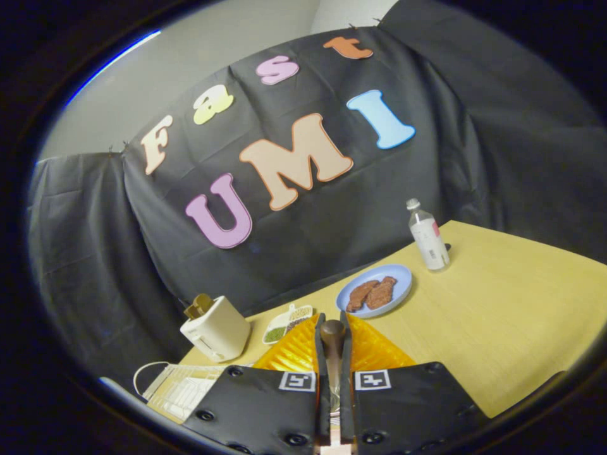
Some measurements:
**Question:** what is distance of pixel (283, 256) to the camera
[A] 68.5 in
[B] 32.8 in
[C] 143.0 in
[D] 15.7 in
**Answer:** [B]

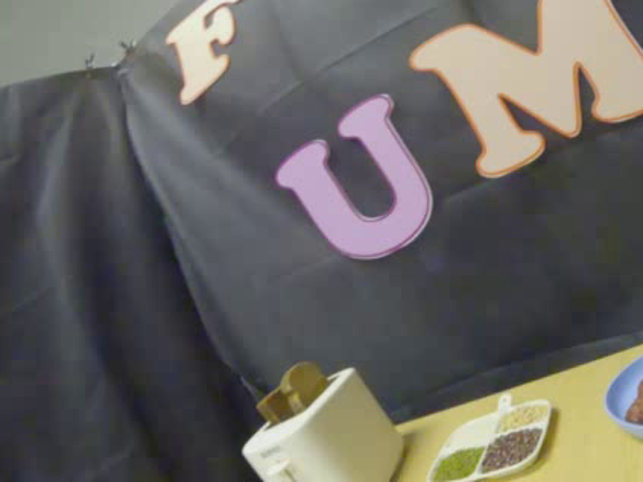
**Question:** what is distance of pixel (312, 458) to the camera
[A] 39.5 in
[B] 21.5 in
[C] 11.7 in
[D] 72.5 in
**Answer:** [B]

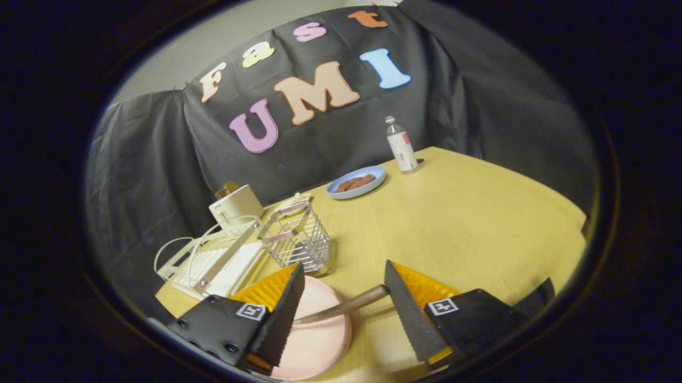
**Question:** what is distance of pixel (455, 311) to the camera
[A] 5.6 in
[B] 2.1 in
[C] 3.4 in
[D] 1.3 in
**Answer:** [B]

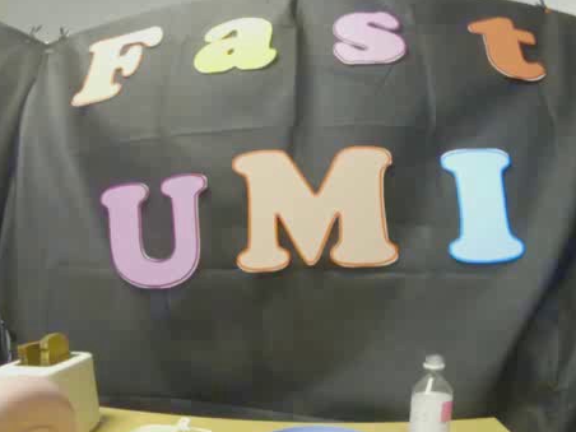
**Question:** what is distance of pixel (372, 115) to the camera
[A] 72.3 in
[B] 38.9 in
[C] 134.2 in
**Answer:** [B]

